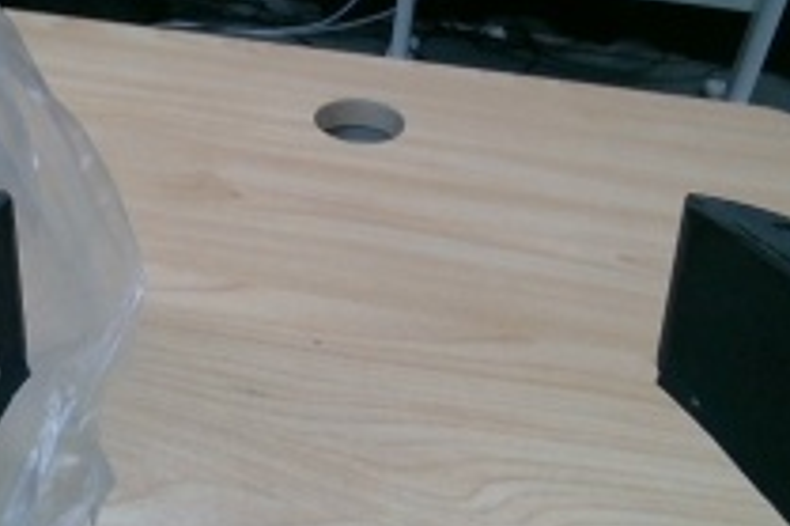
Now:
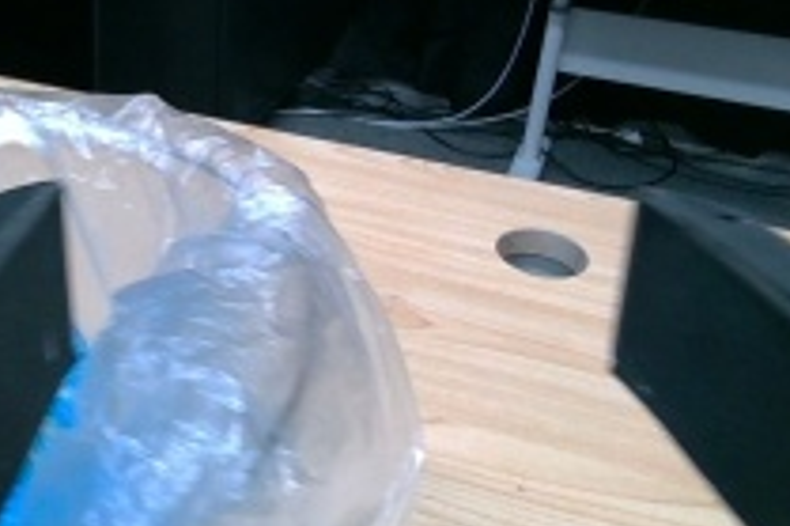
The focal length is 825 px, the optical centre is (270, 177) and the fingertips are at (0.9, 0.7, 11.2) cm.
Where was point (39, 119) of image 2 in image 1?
out of view
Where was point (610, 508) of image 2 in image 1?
[405, 353]
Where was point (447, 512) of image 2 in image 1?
[242, 372]
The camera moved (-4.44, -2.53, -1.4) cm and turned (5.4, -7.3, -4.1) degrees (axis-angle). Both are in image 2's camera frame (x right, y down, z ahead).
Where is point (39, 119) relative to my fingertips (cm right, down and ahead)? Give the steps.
In image 1: out of view, so can't triangulate
Depth ≈ 22.2 cm
Right of the camera = (x - centre x) * depth / focal length = (39 - 270) * 22.2 / 825 = -6.2 cm
Down from the camera = (y - centre y) * depth / focal length = (119 - 177) * 22.2 / 825 = -1.6 cm
From the fingertips = (right, down, depth) - fingertips = (-6.2, -1.6, 22.2) - (0.9, 0.7, 11.2) = (-7.1, -2.3, 11.0) cm
Would the fingertips close on that exact spot? no
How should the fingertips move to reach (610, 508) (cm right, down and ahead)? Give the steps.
In image 1: (405, 353)
Lens distortion: small
Corrected for the turn = (405, 353) rotated by (-5.4, 7.3, 4.1) degrees = (504, 456)
Shift in x = 504 - 610 = -106 px
Pixels from centre = 504 - 270 = 234 px
Depth = (focal length * move right - pixels from centre * move ahead) / shift = (825 * (-4.44) - 234 * (-1.4)) / (-106) = (-3663 - (-327.6)) / (-106) = -3335.4 / (-106) = 31.5 cm
Right of the camera = (x - centre x) * depth / focal length = (610 - 270) * 31.5 / 825 = 13.0 cm
Down from the camera = (y - centre y) * depth / focal length = (508 - 177) * 31.5 / 825 = 12.6 cm
From the fingertips = (right, down, depth) - fingertips = (13.0, 12.6, 31.5) - (0.9, 0.7, 11.2) = (12.1, 11.9, 20.3) cm
Would the fingertips close on that exact spot? no
